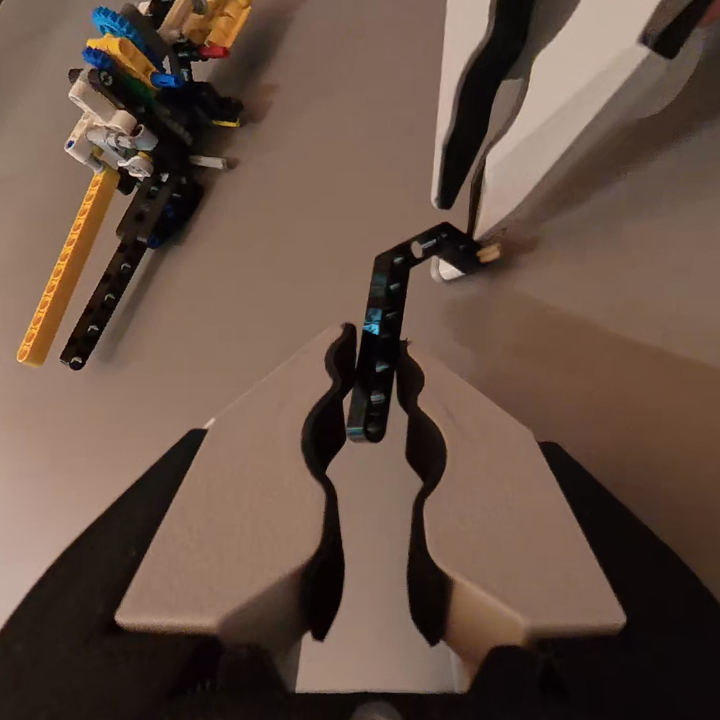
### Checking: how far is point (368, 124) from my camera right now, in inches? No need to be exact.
9 inches

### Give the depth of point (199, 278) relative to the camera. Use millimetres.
237 millimetres

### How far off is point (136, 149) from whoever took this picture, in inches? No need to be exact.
10 inches

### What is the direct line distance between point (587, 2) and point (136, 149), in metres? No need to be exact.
0.20 metres

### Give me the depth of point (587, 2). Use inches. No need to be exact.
5 inches

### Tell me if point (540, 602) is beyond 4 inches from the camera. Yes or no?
no

